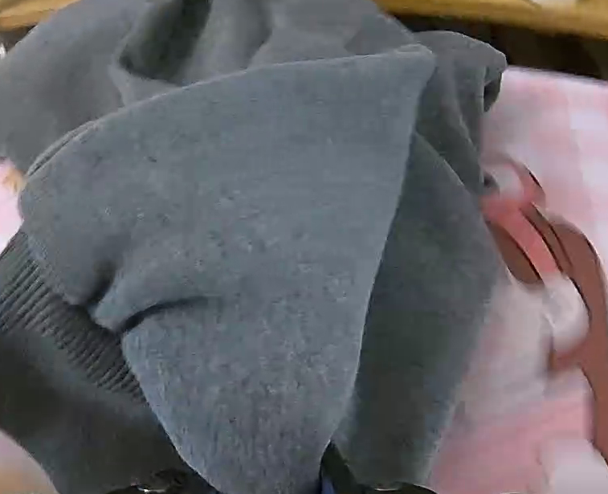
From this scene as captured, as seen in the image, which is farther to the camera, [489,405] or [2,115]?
[2,115]

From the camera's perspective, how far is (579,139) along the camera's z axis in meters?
0.323

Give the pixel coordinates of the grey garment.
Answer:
[246, 234]

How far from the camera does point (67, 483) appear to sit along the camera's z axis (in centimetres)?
15.0

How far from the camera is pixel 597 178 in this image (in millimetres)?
294

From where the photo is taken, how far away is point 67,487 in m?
0.150

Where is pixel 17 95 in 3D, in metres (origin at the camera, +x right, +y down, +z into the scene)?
(-0.145, -0.082, 0.280)

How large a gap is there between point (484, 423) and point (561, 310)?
0.213 ft

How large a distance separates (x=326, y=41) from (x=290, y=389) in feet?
0.443

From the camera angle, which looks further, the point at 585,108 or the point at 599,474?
the point at 585,108

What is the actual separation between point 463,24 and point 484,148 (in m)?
0.110

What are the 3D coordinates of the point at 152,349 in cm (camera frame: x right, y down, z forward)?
(-3.4, 2.3, 13.0)

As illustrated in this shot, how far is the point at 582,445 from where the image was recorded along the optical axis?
0.604 ft

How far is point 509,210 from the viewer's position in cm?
27.8

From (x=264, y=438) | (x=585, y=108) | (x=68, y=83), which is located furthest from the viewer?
(x=585, y=108)

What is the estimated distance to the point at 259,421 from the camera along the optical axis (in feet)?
0.368

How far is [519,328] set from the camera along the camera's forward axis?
22.4 centimetres
